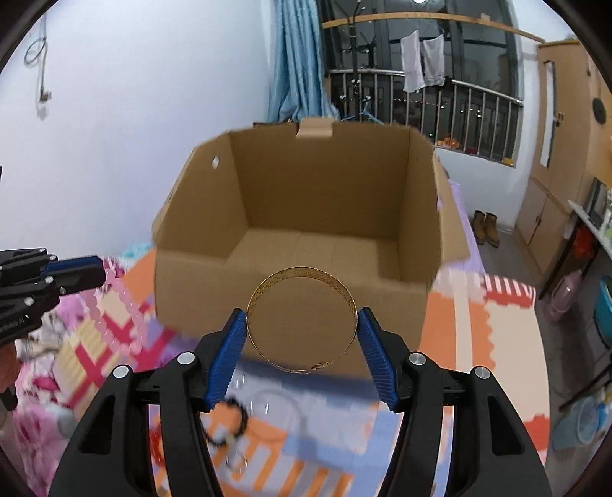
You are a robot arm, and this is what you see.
1. hey which is further back, the surface at (332, 368) or the surface at (253, 114)
Reply in plain English.
That's the surface at (253, 114).
2. What's the as-the-crow-flies distance from the surface at (253, 114) to the surface at (295, 177) in metres? Reply in plain English.
I'd say 1.34 meters.
3. which one is more distant the surface at (484, 347) or the surface at (488, 194)
Reply in plain English.
My answer is the surface at (488, 194).
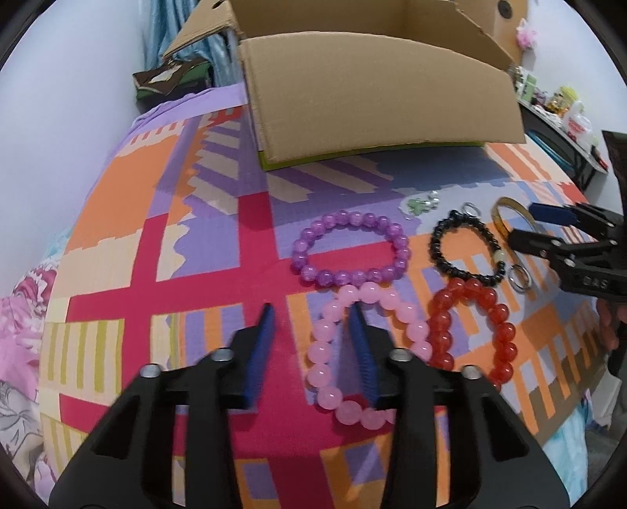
4. hey which is further back, the surface at (343, 306) or the surface at (188, 237)
Reply in plain English.
That's the surface at (188, 237).
5. What's the as-the-crow-flies distance from the surface at (188, 237) to the surface at (122, 358) in metres? Reply in plain English.
I'd say 0.09 meters.
6. which one is more distant the surface at (122, 358) or the surface at (129, 279)
Reply in plain English.
My answer is the surface at (129, 279).
